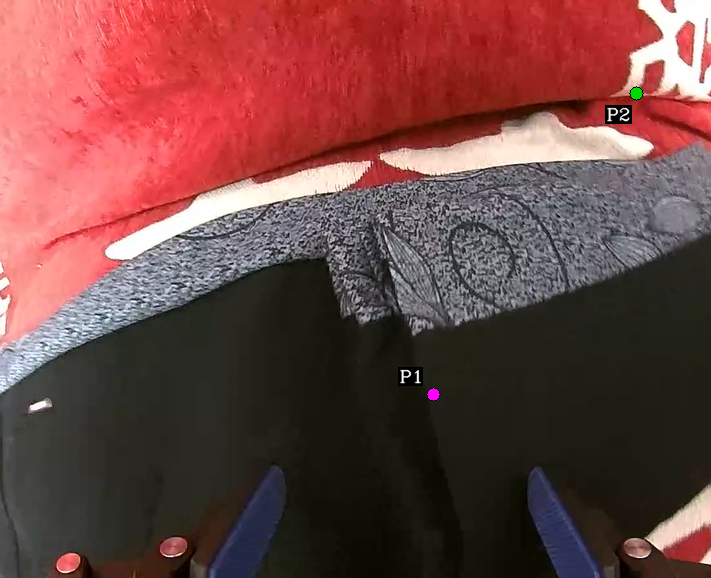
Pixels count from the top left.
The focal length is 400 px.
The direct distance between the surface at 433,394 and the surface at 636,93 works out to 9.2 inches.
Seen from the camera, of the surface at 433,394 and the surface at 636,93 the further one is the surface at 636,93.
